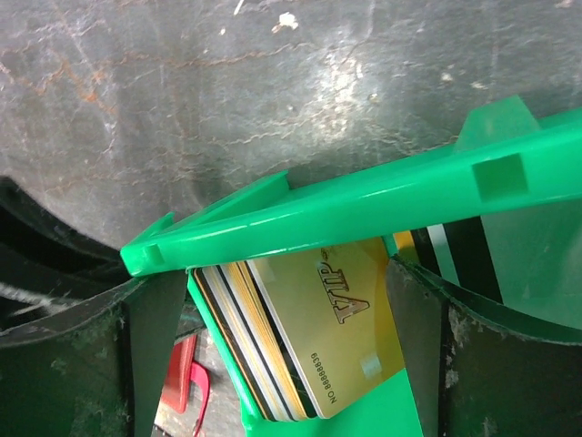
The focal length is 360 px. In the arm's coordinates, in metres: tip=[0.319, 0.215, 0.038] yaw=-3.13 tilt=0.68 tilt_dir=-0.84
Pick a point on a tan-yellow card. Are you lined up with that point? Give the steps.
Tan-yellow card: pixel (326, 296)
Where the gripper would land, going straight down: (284, 261)
Offset right in the image: about 0.022 m
Offset up in the image: about -0.006 m
Image right, in the arm's axes = (cos(yaw), sin(yaw)) = (cos(-3.13), sin(-3.13)) = (-1.000, -0.012)
Image up, in the arm's axes = (-sin(yaw), cos(yaw)) = (0.012, -1.000)
Move = offset right * image right + offset up * image up = 0.022 * (-1.000, -0.012) + (-0.006) * (0.012, -1.000) = (-0.022, 0.006) m
Goal = tip + move = (0.319, 0.215) + (-0.022, 0.006) = (0.297, 0.221) m
Distance to move = sqrt((-0.022)^2 + 0.006^2) = 0.023 m
Lined up (within 0.02 m)? 0.023 >= 0.02, so no
